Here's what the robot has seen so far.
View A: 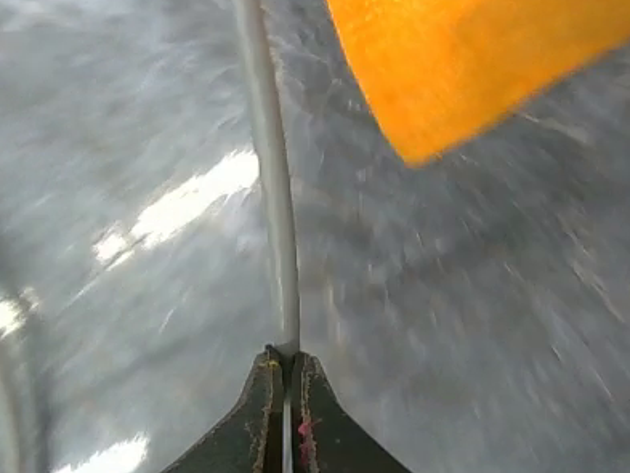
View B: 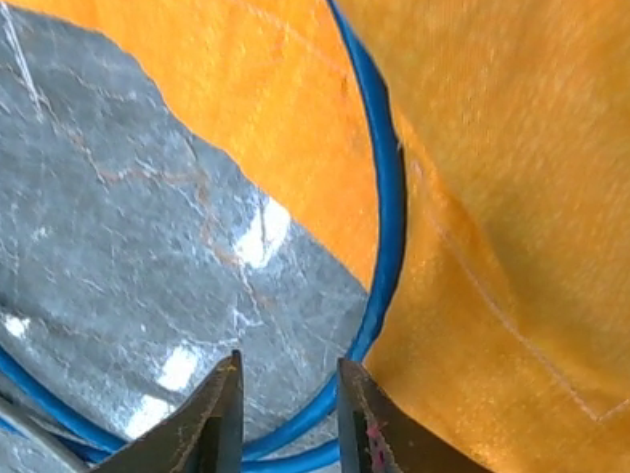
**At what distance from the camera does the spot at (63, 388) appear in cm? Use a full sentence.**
The camera's distance to the spot at (63, 388) comes out to 23.3 cm.

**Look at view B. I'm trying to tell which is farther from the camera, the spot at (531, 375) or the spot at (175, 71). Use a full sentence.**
Comparing how far the spot at (531, 375) and the spot at (175, 71) are from the camera, the farther is the spot at (175, 71).

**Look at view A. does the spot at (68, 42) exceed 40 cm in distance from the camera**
no

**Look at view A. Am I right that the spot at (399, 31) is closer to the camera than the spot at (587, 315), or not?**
yes

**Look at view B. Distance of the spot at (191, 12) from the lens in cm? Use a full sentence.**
Relative to the camera, the spot at (191, 12) sits at a depth of 16.3 cm.

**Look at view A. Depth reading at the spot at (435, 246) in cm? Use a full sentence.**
The camera's distance to the spot at (435, 246) comes out to 17.0 cm.

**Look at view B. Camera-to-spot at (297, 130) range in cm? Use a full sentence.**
The spot at (297, 130) is at a depth of 16.4 cm.

